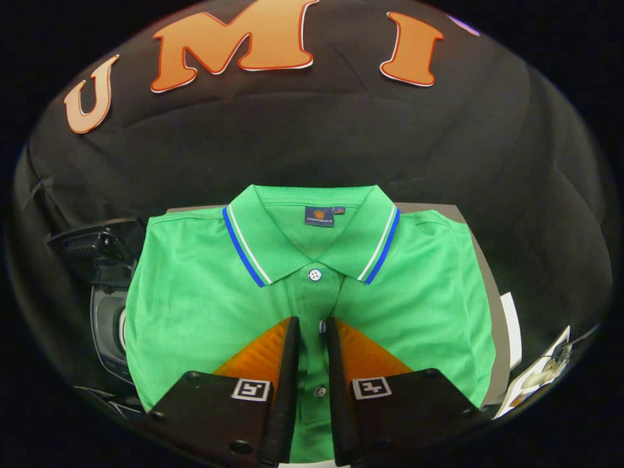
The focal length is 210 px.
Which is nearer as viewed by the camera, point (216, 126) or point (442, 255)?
point (442, 255)

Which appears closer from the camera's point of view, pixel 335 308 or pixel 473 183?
pixel 335 308

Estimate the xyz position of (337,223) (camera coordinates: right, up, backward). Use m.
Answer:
(0.026, 0.012, -0.220)

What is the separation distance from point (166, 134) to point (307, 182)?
0.477m

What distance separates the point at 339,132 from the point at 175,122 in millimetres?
457

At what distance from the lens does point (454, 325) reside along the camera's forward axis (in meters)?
0.137

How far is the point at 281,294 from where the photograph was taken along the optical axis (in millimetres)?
164

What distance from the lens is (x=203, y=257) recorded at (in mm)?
181

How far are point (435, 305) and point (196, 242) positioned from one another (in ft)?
0.791

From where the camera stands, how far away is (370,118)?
0.465 metres

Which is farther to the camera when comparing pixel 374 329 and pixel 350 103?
pixel 350 103

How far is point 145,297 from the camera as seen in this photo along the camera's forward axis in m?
0.143

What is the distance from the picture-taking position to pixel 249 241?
7.31 inches

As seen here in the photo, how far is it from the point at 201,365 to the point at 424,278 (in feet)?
0.686

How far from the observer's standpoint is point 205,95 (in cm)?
34.5

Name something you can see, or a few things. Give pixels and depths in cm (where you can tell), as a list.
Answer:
- grey table (485,286)
- dark washing machine (109,325)
- small printed card (545,376)
- green polo shirt (196,305): 15.1 cm
- white sheet (512,329)

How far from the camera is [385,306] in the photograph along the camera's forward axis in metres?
0.154

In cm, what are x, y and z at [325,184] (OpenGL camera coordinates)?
(4.3, 18.0, -65.5)
